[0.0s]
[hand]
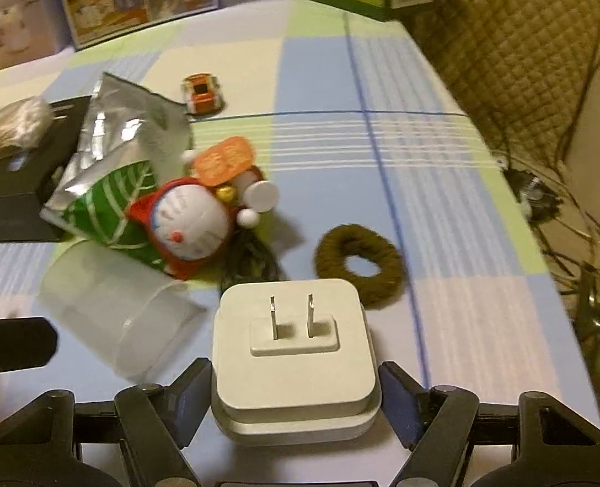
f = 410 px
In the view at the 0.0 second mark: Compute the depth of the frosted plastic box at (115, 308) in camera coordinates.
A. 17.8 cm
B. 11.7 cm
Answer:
A
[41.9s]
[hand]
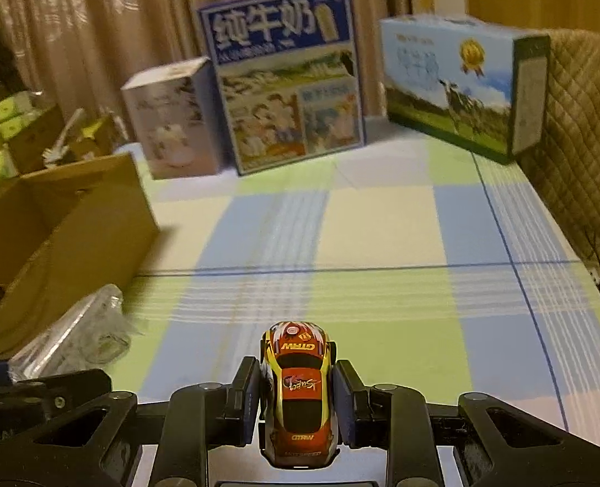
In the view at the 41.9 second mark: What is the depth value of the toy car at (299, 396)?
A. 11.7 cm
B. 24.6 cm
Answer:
A
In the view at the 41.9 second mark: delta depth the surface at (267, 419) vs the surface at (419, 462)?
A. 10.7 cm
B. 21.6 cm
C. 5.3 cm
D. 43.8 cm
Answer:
C
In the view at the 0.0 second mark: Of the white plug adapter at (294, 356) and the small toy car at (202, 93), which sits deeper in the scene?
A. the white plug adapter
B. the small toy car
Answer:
B
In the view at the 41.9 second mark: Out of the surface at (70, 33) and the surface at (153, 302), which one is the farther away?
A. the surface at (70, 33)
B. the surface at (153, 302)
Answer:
A
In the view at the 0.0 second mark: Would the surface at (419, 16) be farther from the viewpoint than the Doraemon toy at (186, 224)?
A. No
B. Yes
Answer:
B
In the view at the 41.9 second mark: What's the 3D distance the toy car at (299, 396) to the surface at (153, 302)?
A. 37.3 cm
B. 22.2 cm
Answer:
A
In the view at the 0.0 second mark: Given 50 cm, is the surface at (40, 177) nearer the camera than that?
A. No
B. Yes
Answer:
B
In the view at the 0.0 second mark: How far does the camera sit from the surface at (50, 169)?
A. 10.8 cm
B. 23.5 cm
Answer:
B
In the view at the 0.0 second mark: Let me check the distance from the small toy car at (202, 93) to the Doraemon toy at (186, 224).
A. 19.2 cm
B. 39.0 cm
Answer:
A
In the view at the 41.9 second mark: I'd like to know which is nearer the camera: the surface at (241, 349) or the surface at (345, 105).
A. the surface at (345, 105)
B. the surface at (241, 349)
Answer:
B
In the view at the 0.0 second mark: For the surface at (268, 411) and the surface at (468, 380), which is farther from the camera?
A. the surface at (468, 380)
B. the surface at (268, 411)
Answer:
A
